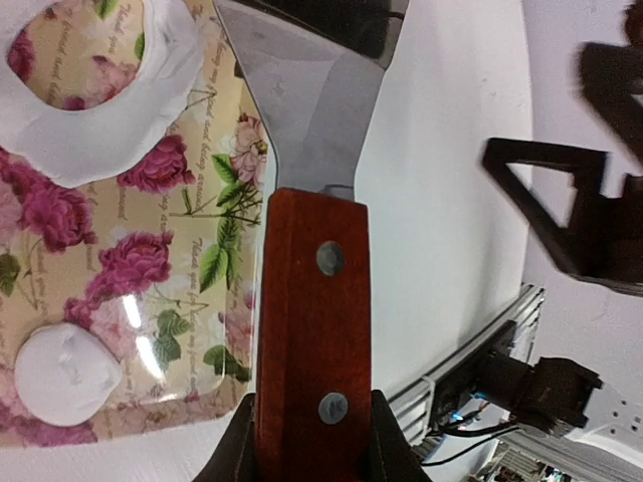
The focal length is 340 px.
Operator: Who is nearer to the camera, the surface at x=417, y=234 or the surface at x=301, y=141?
Robot: surface at x=301, y=141
Operator: Who is nearer to the camera, the surface at x=472, y=122 or the surface at x=305, y=270?
Robot: surface at x=305, y=270
Operator: Who is nearer to the camera, the surface at x=345, y=457 or the surface at x=109, y=34?
Robot: surface at x=345, y=457
Operator: Depth of the surface at x=182, y=218 from the viewer, in inches?
Robot: 6.1
